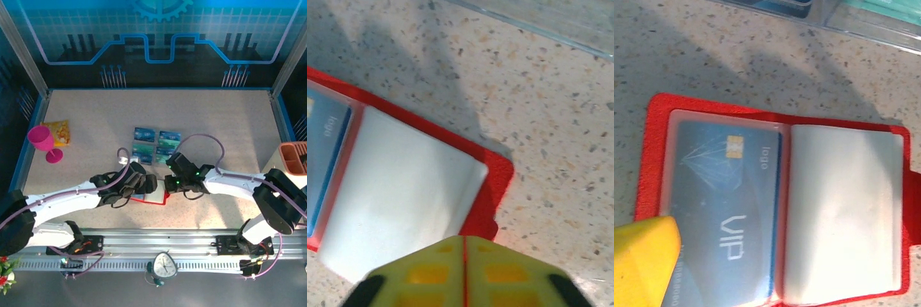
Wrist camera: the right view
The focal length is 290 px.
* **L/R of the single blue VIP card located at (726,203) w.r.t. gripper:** left
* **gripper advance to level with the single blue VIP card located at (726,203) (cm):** 4.3
